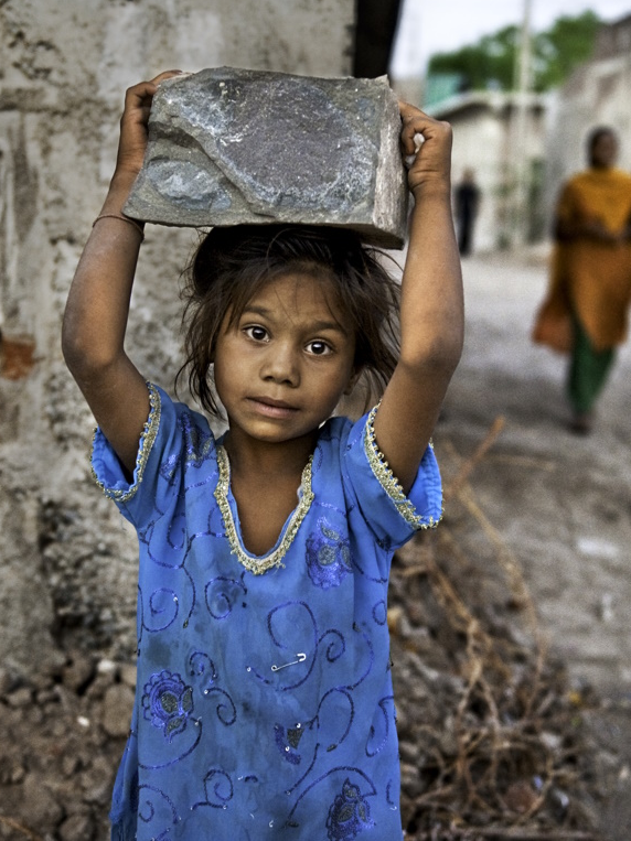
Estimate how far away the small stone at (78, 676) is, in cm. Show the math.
Endpoints: (90, 657), (66, 688)
Physical size ~ 8.0 cm
Size in the image = sqrt((90 - 66)**2 + (688 - 657)**2) = 39 px
Focal length ~ 1010 px
Distance = focal length * physical size / size in the image = 1010 * 8.0 / 39 = 207.2 cm
